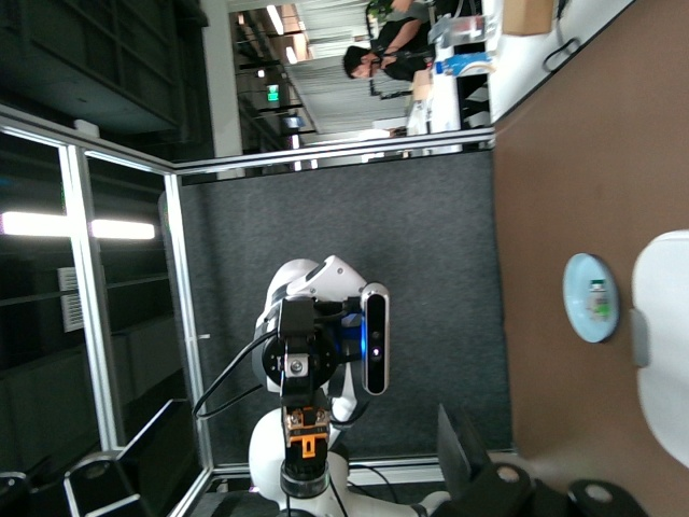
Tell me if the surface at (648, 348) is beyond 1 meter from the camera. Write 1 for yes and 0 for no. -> 0
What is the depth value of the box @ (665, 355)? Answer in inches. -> 16.8 inches
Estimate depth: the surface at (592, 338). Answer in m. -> 0.851 meters
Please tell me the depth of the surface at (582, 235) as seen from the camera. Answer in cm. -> 88.9 centimeters
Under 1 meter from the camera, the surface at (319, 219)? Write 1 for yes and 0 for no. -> 0
